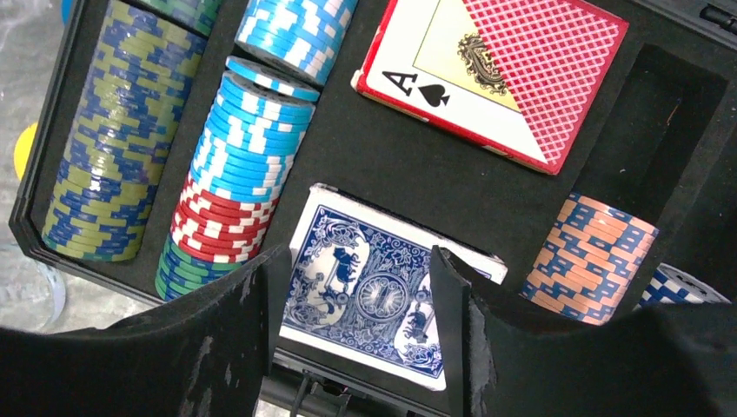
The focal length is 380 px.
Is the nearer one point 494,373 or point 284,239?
point 494,373

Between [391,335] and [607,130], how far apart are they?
0.141m

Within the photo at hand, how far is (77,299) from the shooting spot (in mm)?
229

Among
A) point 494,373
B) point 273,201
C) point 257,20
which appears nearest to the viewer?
point 494,373

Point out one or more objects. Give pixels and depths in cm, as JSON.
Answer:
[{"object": "blue deck", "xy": [374, 295], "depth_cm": 16.3}, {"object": "red deck", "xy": [495, 74], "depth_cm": 14.8}]

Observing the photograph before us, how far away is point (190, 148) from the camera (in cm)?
16.2

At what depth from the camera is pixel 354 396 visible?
0.212 m

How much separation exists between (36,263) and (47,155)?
96mm

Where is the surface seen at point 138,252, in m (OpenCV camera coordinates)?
(-0.109, 0.021, 0.172)

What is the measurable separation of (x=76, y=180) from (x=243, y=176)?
0.222 ft

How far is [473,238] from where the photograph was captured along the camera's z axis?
16.6cm

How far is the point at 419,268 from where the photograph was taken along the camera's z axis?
0.533ft

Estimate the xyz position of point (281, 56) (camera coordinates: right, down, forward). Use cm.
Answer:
(-3.5, -5.6, 13.9)

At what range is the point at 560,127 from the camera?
0.494 ft

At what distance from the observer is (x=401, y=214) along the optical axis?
165 millimetres

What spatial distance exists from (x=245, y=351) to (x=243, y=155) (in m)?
0.079

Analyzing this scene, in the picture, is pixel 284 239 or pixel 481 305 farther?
pixel 284 239

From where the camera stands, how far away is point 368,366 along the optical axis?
177 millimetres
